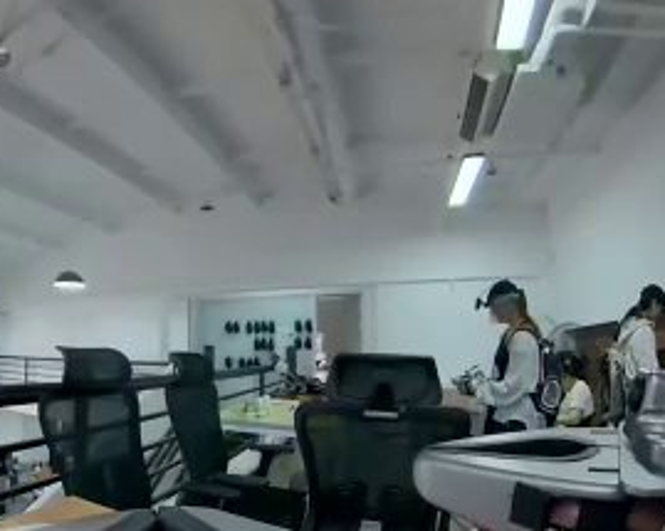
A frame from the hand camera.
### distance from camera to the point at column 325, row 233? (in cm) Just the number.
601.8

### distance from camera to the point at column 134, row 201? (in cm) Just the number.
554.0

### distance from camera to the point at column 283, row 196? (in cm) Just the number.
615.4

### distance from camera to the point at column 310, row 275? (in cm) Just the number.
591.6

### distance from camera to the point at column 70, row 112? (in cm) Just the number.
335.0

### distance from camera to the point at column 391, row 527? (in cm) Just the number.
116.3

